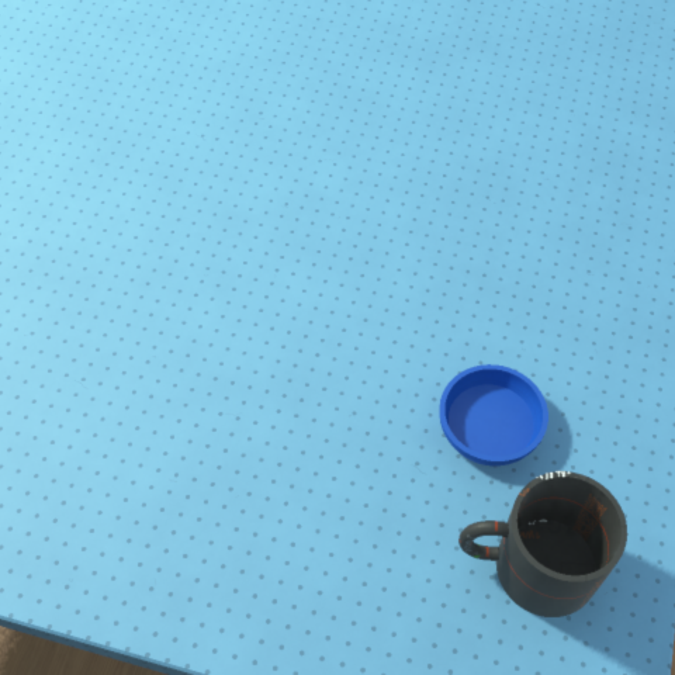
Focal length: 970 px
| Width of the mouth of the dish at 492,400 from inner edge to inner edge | 7.5 centimeters |
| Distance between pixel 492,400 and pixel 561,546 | 12.7 centimeters |
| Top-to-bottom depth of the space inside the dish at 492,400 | 1.8 centimeters |
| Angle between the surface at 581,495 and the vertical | 0 degrees |
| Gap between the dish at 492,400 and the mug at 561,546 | 4.0 centimeters |
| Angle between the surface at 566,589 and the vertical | 0 degrees |
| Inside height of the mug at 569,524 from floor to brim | 7.5 centimeters |
